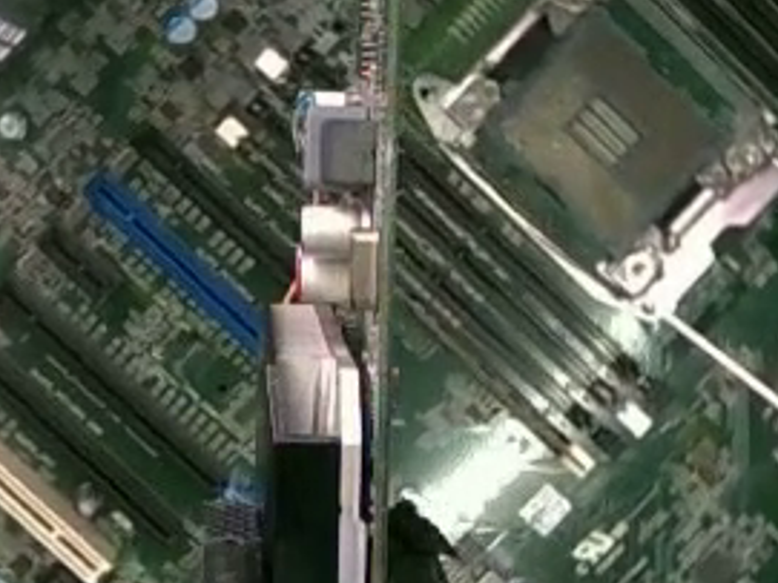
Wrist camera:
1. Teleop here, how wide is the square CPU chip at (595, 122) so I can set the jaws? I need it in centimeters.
5.7 centimeters.
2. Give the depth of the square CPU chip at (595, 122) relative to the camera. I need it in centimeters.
34.0 centimeters.
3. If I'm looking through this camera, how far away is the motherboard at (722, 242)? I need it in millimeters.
337 millimeters.
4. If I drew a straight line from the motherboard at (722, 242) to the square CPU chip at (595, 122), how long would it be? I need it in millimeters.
52 millimeters.
